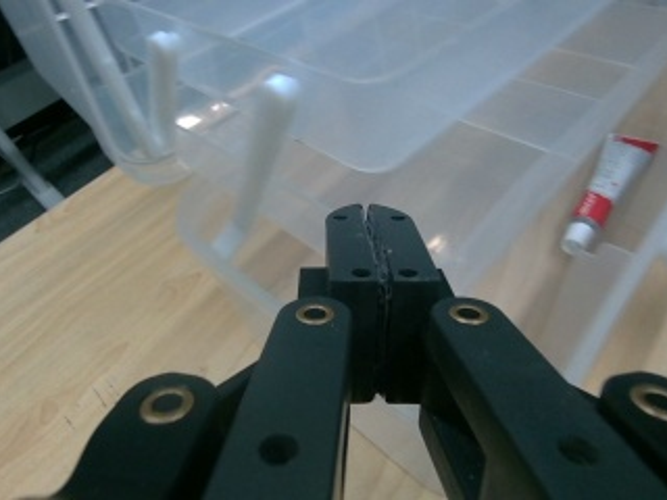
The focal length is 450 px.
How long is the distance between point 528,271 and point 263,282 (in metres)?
0.173

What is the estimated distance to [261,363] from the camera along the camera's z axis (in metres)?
0.066

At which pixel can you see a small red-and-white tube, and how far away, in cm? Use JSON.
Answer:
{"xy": [607, 192], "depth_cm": 29.0}

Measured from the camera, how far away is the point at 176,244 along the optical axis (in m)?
0.348

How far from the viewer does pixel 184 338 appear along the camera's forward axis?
29.1 cm

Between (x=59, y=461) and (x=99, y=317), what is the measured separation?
0.313 feet

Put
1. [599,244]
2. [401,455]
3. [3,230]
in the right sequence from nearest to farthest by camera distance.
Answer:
[401,455]
[599,244]
[3,230]

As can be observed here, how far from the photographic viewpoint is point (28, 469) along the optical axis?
249 millimetres

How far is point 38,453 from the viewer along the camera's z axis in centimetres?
25.4

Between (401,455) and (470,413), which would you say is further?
(401,455)

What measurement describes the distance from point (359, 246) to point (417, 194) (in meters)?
0.255

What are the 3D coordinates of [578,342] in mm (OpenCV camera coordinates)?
(134, 51, 246)

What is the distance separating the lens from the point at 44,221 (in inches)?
15.41

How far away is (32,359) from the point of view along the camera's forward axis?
11.70 inches

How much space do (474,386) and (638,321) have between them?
0.803ft

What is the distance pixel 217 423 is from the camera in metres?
0.061

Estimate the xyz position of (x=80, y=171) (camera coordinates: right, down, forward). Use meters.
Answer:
(-0.908, -0.280, 1.613)

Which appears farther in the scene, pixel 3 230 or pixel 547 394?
pixel 3 230
